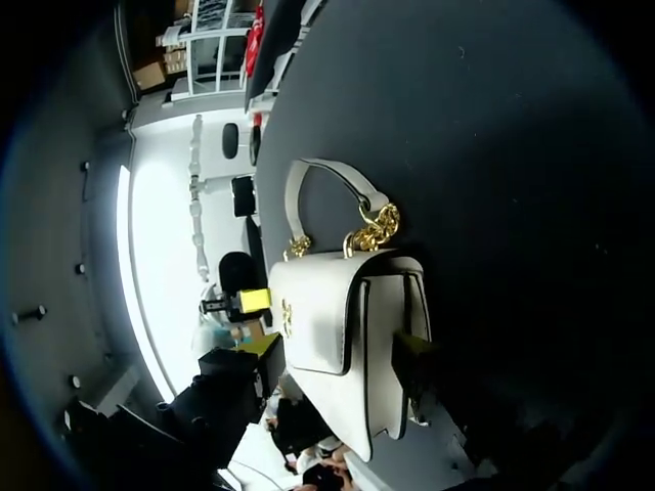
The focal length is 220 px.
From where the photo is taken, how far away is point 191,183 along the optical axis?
163.7cm

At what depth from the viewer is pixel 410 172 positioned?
0.351 feet

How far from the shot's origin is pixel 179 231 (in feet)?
6.50

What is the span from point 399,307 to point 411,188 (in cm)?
6.3

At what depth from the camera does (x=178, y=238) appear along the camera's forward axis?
196.9 cm

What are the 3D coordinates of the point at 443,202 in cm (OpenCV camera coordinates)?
(5.0, -2.5, 9.3)

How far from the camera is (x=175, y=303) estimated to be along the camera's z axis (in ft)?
6.15

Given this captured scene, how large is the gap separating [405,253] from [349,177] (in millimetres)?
63

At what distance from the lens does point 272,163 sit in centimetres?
38.9

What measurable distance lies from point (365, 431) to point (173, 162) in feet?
10.38

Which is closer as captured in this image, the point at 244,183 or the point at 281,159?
the point at 281,159

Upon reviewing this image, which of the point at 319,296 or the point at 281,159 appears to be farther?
the point at 281,159

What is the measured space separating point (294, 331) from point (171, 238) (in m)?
2.60

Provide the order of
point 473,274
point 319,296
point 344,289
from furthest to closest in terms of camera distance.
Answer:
point 319,296, point 344,289, point 473,274

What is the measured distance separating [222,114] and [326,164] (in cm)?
347.7

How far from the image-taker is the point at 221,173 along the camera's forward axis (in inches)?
96.80

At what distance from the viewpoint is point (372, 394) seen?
0.10 m

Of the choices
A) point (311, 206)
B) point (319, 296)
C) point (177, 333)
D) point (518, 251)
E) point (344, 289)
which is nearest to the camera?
point (518, 251)

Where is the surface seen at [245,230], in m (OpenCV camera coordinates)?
(-0.605, -0.147, 1.298)

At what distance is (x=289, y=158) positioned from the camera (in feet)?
0.95

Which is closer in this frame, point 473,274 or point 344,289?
point 473,274

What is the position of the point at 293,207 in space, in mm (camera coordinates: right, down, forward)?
(-61, -61, 278)

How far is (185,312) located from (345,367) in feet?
8.42
